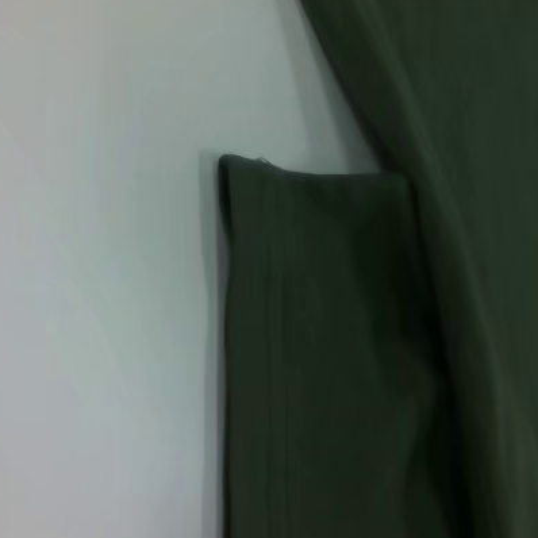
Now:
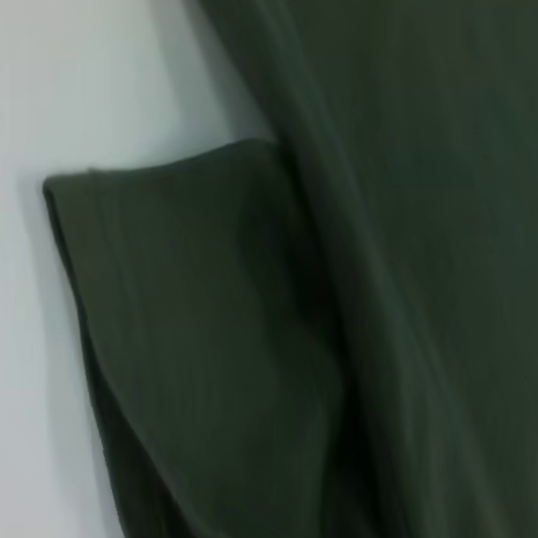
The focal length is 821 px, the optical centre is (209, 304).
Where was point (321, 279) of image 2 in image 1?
[423, 299]
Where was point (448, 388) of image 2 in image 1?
[522, 415]
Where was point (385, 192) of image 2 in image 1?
[474, 238]
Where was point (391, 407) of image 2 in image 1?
[486, 414]
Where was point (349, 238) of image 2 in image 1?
[457, 264]
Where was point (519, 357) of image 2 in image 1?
out of view
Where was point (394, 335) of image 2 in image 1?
[491, 353]
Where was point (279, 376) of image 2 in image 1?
[385, 376]
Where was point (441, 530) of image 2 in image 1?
[521, 531]
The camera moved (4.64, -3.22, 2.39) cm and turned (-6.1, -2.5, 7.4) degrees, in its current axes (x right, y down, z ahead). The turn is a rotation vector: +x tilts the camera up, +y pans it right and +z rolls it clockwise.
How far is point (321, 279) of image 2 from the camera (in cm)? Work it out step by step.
Same point in image 1: (423, 299)
Lens distortion: small
Without the rotation = (423, 299) rotated by (6.1, 2.5, -7.4) degrees = (455, 180)
Shift in x = 455 - 321 = 134 px
Pixels from centre = 455 - 209 = 246 px
Depth = (focal length × move right - pixels from centre × move ahead) / shift = (821 × 4.64 - 246 × 2.39) / 134 = (3809.44 - 587.94) / 134 = 3221.5 / 134 = 24.0 cm
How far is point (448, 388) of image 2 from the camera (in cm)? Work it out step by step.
Same point in image 1: (522, 415)
Lens distortion: small
Without the rotation = (522, 415) rotated by (6.1, 2.5, -7.4) degrees = (568, 284)
Shift in x = 568 - 448 = 120 px
Pixels from centre = 568 - 209 = 359 px
Depth = (focal length × move right - pixels from centre × move ahead) / shift = (821 × 4.64 - 359 × 2.39) / 120 = (3809.44 - 858.01) / 120 = 2951.43 / 120 = 24.6 cm
